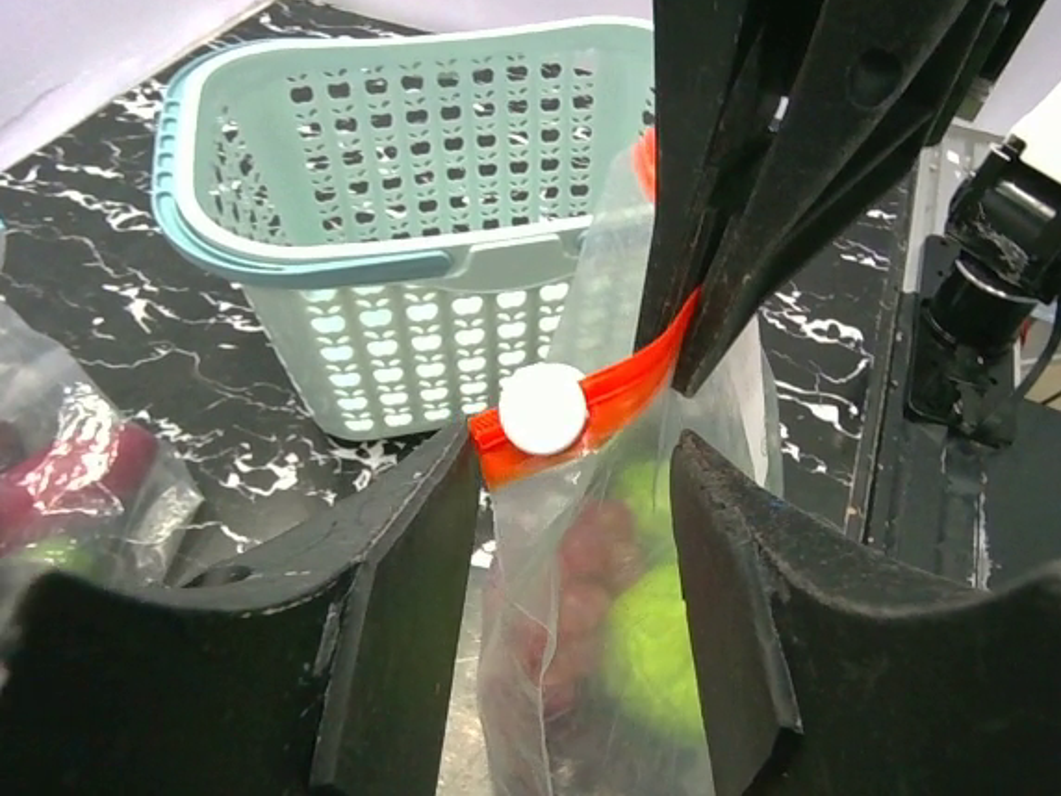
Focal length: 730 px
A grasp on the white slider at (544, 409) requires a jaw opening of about 15 mm.
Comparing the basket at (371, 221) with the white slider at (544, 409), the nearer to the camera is the white slider.
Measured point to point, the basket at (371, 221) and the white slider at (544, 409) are 420 mm apart.
